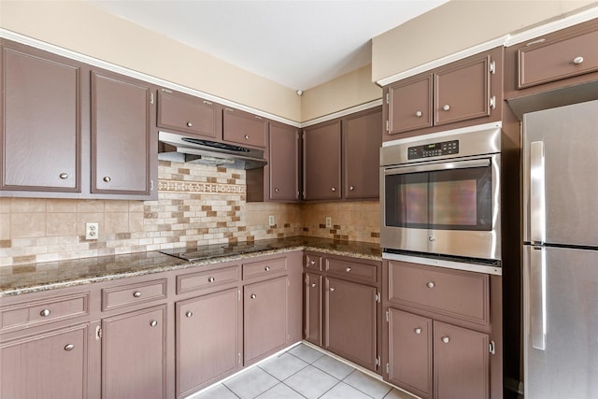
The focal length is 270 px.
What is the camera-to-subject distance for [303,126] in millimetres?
3074

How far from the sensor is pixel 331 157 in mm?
2760

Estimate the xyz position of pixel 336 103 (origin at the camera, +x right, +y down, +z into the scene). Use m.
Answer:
(0.38, -0.97, 2.76)

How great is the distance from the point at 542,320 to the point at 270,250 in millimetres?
1737

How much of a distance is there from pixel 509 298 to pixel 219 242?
2.29 metres

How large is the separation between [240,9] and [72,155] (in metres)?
1.42

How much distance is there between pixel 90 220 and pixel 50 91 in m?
0.85

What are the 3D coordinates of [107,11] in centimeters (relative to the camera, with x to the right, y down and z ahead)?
(-127, -125, 182)

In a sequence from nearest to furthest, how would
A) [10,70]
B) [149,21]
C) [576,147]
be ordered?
[576,147] → [10,70] → [149,21]

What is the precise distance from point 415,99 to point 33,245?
2.67 metres

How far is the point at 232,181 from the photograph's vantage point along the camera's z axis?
2797 millimetres

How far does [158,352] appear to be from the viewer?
1.71 m

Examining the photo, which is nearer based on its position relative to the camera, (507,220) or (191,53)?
(507,220)

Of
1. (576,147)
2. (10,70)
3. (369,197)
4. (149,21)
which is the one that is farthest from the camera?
(369,197)

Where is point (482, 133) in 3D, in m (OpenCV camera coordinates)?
(1.05, -0.38, 1.56)

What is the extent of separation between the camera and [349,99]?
265cm

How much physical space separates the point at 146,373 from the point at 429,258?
1894mm

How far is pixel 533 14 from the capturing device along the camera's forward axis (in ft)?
4.77

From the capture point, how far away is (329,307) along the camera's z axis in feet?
7.85

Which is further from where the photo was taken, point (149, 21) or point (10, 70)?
point (149, 21)

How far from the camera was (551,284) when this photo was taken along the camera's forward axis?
1271mm

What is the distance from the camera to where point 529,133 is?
134cm

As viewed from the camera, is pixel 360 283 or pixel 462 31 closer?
pixel 462 31
